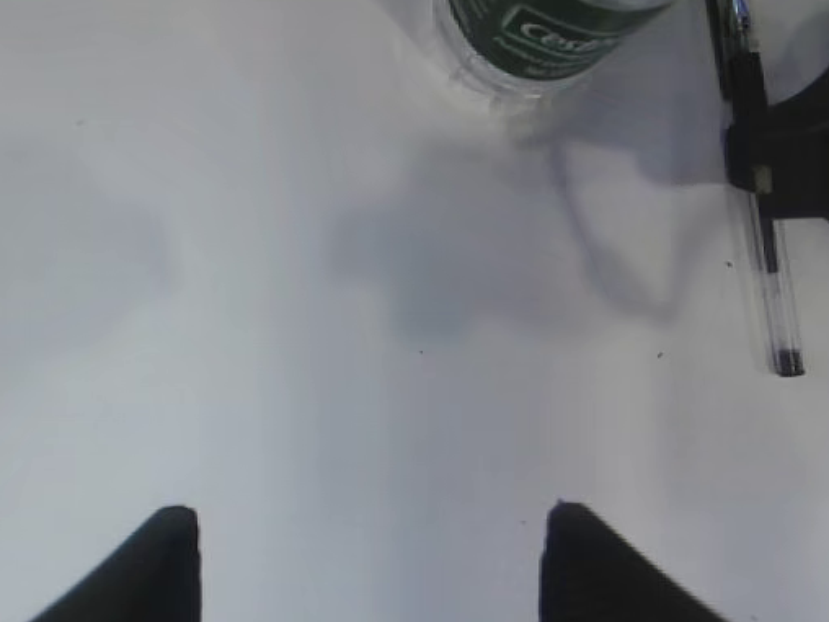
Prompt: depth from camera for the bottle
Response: Around 22.0 cm.

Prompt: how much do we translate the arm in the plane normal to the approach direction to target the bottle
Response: Right 4.2 cm / up 7.2 cm.

